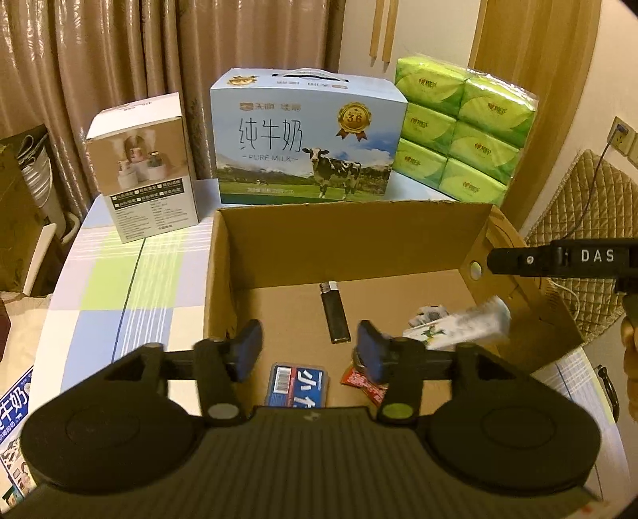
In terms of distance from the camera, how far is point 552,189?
71.2 cm

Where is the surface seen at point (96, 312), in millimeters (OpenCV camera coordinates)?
(-286, 76, 314)

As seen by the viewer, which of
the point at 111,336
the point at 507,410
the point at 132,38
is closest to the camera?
the point at 507,410

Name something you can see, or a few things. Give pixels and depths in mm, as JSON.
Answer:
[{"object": "box", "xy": [359, 240], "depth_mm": 333}]

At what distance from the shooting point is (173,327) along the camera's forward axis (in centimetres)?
32.1

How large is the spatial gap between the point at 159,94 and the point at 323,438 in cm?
130.9

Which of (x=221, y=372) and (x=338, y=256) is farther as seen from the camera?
(x=338, y=256)

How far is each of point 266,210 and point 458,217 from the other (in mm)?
228

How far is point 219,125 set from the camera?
14.91 inches

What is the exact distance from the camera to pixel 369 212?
0.305 metres

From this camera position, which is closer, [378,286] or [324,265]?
[324,265]

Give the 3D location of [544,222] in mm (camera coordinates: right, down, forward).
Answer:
(722, -99, 714)

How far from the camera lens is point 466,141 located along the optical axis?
1.516ft

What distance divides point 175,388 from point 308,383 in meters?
0.144

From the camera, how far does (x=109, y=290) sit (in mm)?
341

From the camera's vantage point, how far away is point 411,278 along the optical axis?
399 millimetres

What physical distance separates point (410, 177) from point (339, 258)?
1.096 ft

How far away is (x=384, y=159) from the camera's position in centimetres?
42.1
